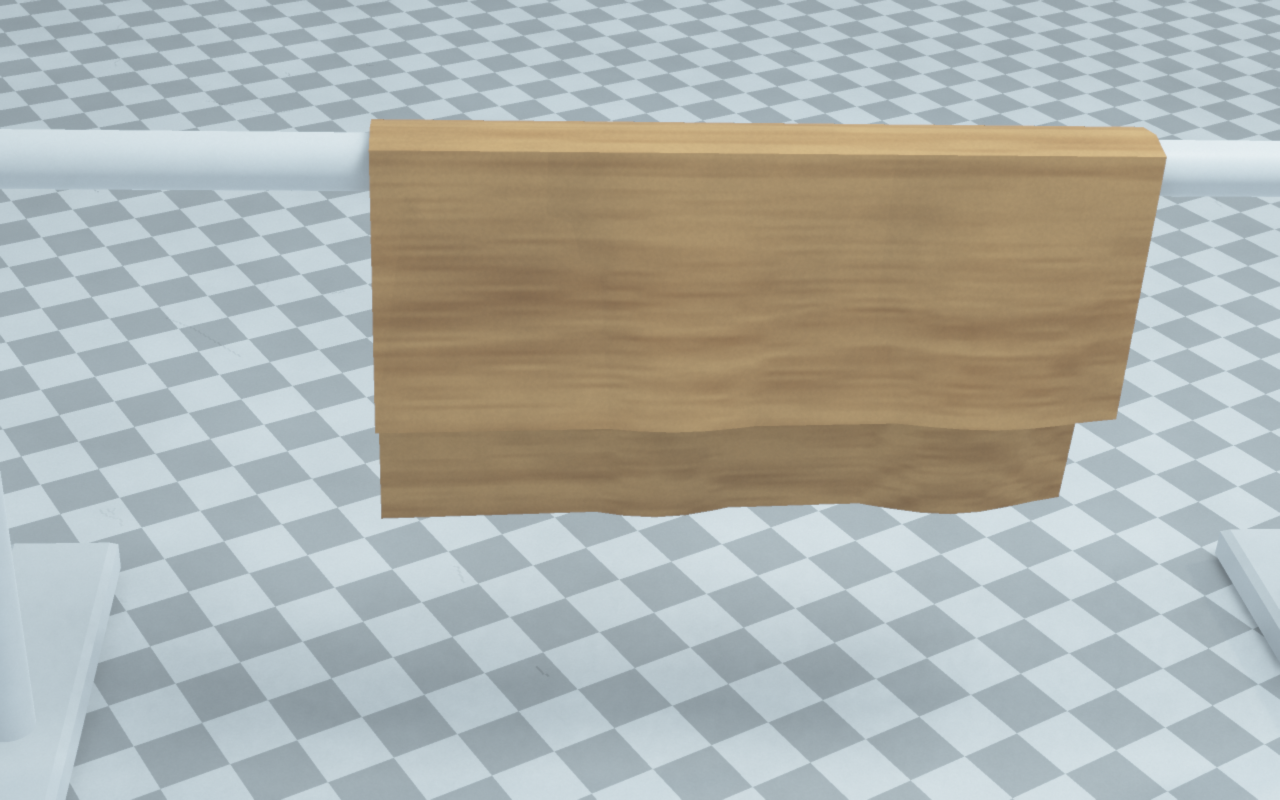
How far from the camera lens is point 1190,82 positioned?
933 millimetres

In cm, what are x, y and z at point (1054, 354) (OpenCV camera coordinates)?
(9.3, -1.0, 43.6)

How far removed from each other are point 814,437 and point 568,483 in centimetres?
6.1

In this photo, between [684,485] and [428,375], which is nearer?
[428,375]

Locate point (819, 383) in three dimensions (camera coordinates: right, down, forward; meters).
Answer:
(0.040, -0.004, 0.436)

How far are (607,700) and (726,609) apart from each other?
2.12 inches

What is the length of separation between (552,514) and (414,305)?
183 mm

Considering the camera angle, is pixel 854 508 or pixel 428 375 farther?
pixel 854 508

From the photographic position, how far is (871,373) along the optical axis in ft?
1.43

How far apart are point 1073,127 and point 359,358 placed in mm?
309

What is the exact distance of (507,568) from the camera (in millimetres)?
564

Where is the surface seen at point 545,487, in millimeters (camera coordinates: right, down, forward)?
(-23, 21, 469)

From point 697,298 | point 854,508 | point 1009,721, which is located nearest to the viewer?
point 697,298

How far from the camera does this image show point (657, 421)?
43.3 centimetres

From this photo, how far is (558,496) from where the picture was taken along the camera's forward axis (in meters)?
0.47

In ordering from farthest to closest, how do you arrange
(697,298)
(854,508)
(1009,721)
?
(854,508), (1009,721), (697,298)

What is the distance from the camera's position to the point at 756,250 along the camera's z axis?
418mm

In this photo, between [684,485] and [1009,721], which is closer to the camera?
[684,485]

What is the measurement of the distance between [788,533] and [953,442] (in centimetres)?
12.4

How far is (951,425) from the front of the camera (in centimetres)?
44.1

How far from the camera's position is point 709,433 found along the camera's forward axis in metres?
0.47

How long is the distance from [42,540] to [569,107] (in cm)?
37.7

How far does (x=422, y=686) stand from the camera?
516mm
